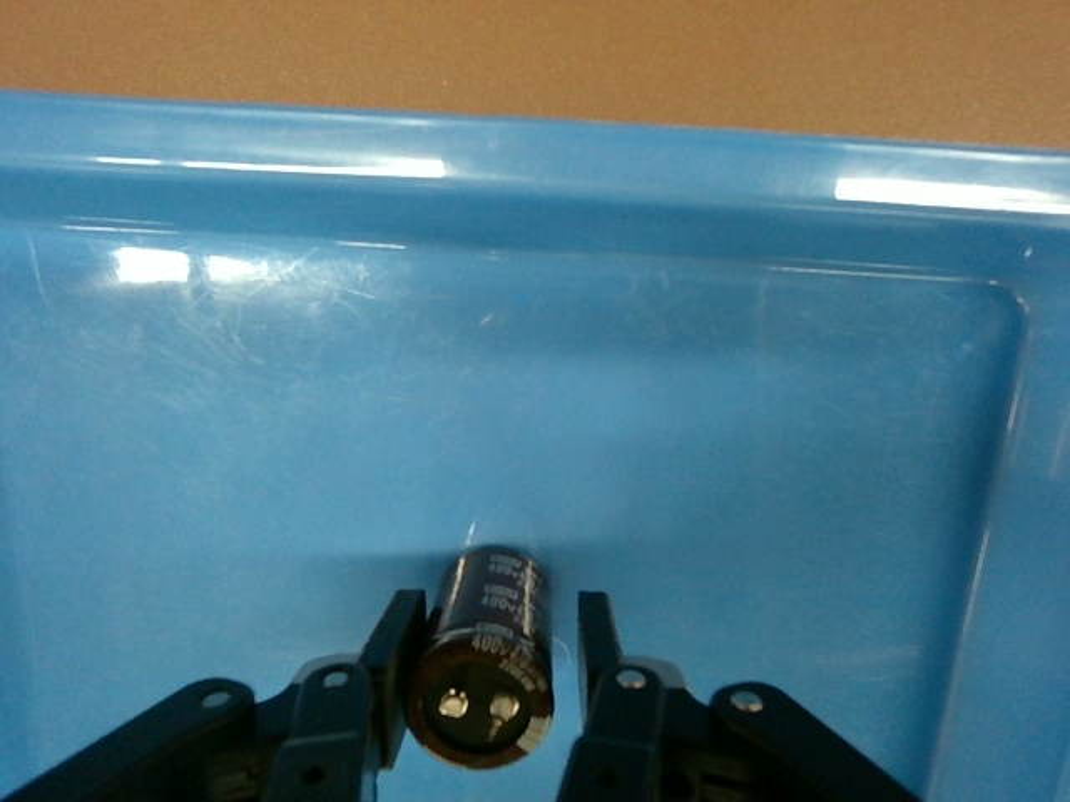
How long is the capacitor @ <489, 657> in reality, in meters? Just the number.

0.053

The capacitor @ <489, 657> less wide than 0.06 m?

Yes

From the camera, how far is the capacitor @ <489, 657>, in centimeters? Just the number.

12.6

